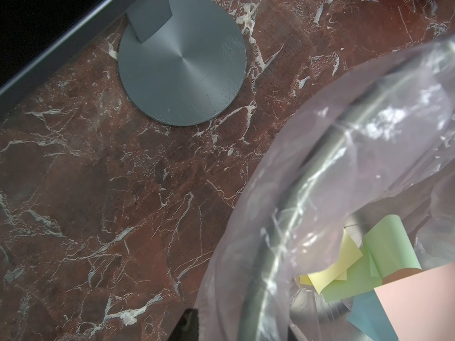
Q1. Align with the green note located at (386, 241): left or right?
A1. From what I can see, right.

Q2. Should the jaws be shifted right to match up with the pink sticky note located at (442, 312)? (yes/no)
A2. Yes.

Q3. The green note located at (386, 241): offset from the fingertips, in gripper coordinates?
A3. The hand-frame displacement from the fingertips to the green note located at (386, 241) is 15.7 centimetres to the right, 5.1 centimetres down and 11.4 centimetres forward.

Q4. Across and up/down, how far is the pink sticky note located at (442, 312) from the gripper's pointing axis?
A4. It's 17.0 centimetres to the right and 7.1 centimetres down in the gripper's frame.

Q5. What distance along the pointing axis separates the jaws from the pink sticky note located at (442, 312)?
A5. That'd be 5.3 centimetres.

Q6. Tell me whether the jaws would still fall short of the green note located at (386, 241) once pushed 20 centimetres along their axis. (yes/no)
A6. No.

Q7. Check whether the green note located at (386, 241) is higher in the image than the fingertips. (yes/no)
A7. Yes.

